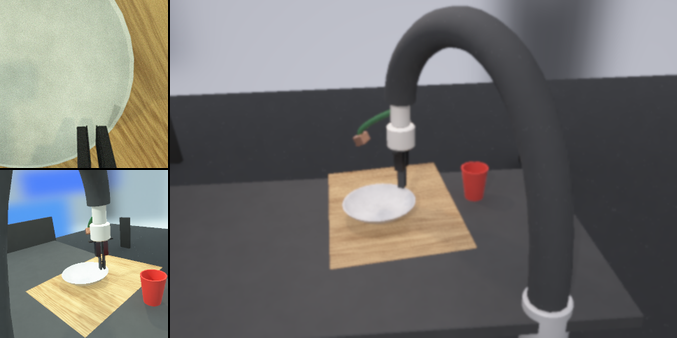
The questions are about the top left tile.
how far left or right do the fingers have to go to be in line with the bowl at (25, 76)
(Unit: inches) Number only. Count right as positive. -2.2
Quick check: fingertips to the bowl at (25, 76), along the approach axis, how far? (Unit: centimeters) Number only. 4.9
